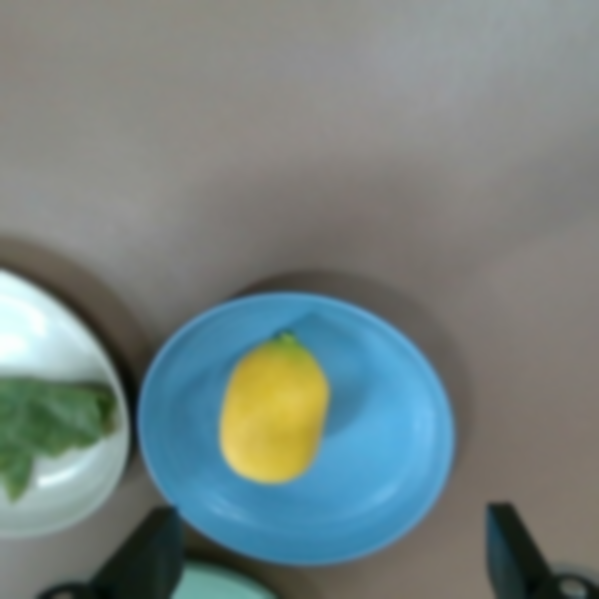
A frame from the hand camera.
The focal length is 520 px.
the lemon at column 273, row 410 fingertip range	125 mm
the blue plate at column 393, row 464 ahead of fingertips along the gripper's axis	185 mm
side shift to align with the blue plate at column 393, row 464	right 29 mm
